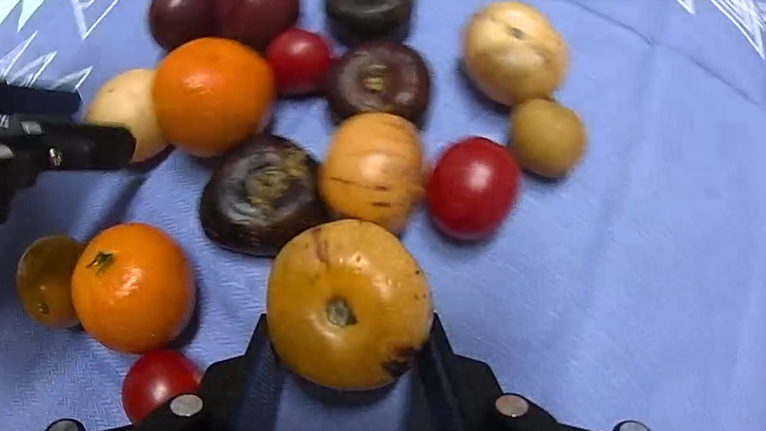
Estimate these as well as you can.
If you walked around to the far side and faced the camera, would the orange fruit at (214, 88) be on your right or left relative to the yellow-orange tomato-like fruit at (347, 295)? Right.
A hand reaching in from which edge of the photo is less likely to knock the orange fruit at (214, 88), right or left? Right.
